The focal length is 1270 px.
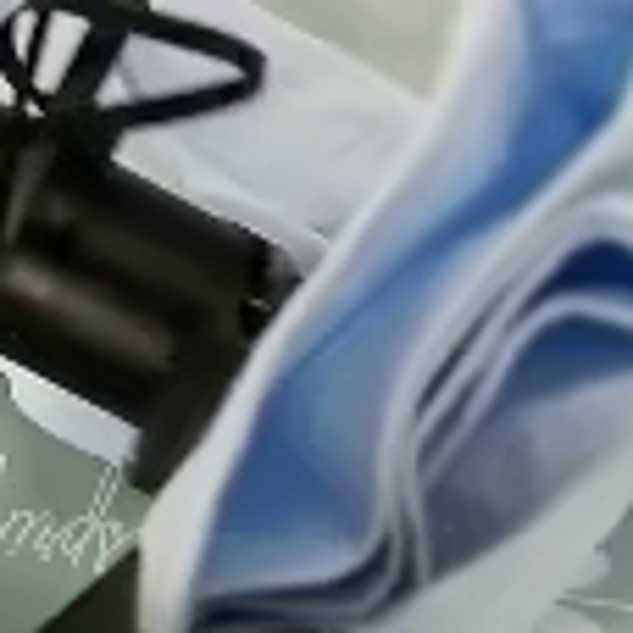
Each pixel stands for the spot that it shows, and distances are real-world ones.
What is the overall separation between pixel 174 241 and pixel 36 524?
20.0 centimetres

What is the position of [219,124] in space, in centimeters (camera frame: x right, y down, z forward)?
(-3.5, -7.0, 46.5)

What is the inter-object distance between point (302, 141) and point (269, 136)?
0.014 m

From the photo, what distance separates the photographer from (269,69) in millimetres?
459

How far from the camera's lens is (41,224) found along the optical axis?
34.6cm

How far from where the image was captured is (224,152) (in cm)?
46.5

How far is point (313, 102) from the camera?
450 millimetres

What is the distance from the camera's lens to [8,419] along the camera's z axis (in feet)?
1.708

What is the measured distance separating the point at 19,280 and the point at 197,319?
51 mm

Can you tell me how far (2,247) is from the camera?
0.346m

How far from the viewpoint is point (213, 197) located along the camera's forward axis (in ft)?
1.521

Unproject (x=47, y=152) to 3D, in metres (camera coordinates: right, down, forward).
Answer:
(-0.075, -0.046, 0.351)

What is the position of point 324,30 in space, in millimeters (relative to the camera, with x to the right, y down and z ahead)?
(3, -102, 457)

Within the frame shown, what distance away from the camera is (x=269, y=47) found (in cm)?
46.1

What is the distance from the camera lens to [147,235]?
0.351 metres

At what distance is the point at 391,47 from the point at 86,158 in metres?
0.133

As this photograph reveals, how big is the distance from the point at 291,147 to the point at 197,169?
3.9 cm
